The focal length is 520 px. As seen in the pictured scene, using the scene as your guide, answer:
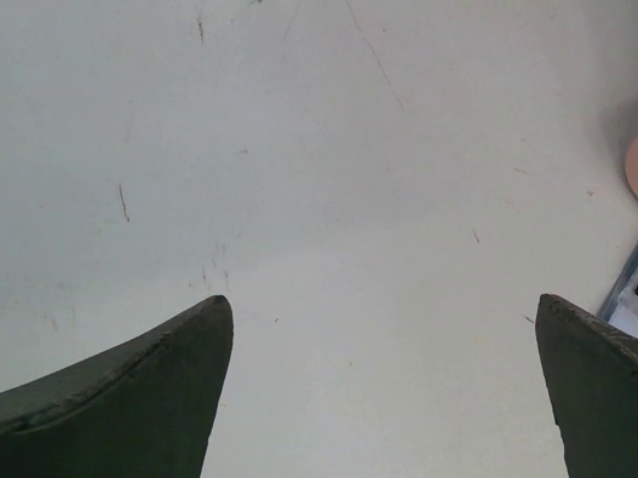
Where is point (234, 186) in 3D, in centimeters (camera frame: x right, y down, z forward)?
(-5.6, -3.5, 36.3)

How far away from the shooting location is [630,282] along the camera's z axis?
35.8cm

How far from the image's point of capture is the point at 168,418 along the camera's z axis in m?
0.110

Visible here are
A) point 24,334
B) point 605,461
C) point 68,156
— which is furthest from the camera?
point 68,156

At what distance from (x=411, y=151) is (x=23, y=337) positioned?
0.275m

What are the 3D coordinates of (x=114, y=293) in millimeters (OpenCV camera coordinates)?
(-125, 34, 341)

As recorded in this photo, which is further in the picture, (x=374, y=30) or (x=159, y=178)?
(x=374, y=30)

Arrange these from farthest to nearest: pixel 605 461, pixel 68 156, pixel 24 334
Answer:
pixel 68 156, pixel 24 334, pixel 605 461

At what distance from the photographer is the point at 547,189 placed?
1.250 ft

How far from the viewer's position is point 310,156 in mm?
373

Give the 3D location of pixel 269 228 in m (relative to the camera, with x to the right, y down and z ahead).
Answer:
(-0.032, -0.007, 0.358)

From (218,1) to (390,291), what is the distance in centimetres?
24.7

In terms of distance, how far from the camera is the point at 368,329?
0.347 m

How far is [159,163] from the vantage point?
14.29 inches

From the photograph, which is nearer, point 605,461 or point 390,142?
point 605,461

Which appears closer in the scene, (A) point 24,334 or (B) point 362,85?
(A) point 24,334

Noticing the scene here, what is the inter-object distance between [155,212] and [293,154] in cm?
9.9

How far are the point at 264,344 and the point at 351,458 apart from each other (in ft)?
0.297

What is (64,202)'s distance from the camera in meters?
0.352

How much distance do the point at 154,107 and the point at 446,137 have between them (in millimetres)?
208

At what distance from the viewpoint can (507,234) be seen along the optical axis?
37.0 centimetres

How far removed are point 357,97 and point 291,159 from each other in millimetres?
70

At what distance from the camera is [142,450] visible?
0.099 m
